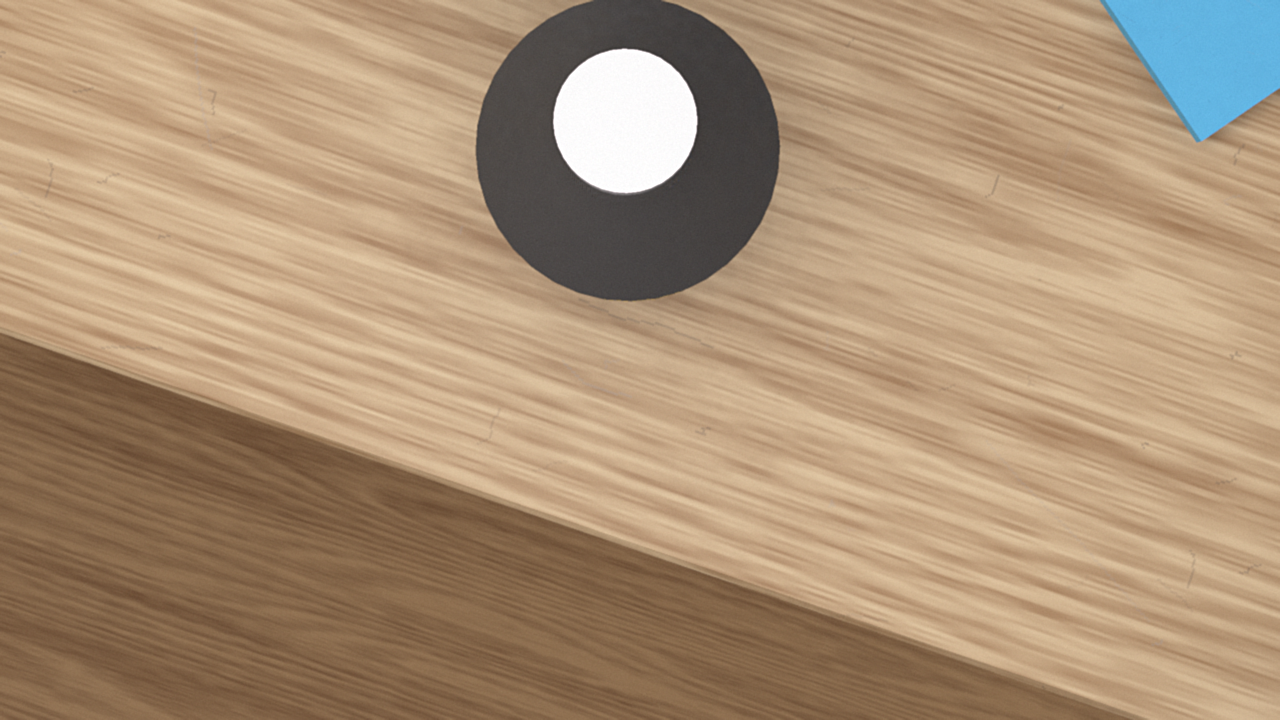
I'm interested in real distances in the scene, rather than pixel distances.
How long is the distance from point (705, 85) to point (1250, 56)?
27.4 cm

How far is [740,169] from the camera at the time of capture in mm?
717

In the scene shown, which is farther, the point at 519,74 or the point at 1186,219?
the point at 1186,219

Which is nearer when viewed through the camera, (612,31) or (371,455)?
(612,31)

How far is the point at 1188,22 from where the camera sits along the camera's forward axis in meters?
0.916

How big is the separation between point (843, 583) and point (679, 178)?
0.278 m

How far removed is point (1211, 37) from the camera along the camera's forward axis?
91.6cm

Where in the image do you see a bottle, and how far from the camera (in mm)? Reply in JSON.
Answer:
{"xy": [627, 149], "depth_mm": 625}

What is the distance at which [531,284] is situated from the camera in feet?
3.039

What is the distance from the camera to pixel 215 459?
1.844 metres

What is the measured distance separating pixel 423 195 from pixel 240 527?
0.949 metres

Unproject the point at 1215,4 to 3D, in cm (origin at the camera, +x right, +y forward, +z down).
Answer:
(17.7, 91.6, -11.0)

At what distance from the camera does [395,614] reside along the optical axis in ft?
6.056

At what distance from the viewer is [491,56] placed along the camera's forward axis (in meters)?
0.925

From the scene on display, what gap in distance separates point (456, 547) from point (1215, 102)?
99.3 centimetres

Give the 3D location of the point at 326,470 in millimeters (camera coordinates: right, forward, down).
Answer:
(-195, 1844, 69)

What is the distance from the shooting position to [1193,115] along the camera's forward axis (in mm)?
916

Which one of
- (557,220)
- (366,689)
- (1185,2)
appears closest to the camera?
(557,220)
